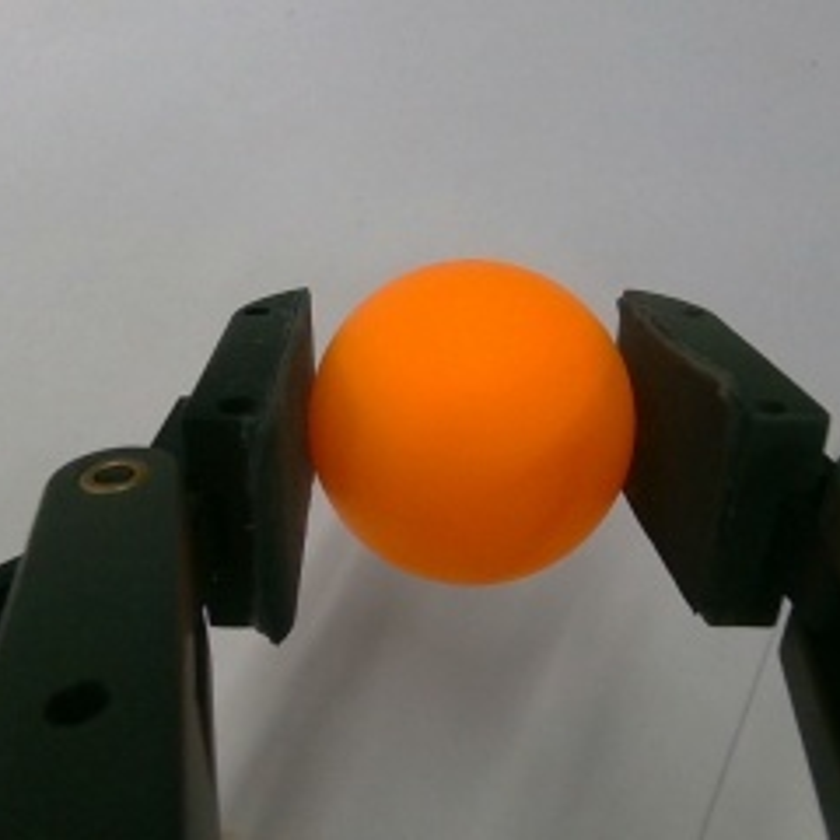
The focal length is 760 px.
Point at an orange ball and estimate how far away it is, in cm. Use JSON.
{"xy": [470, 411], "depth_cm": 8.0}
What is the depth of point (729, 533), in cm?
8.1
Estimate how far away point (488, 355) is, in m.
0.080
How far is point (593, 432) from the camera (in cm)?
8.5
